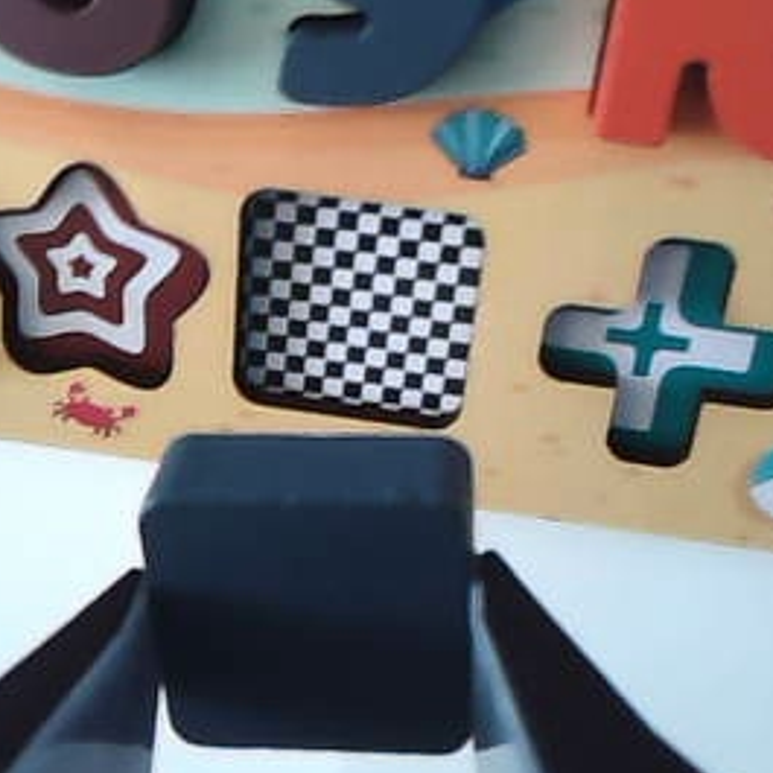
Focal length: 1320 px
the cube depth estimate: 116 millimeters
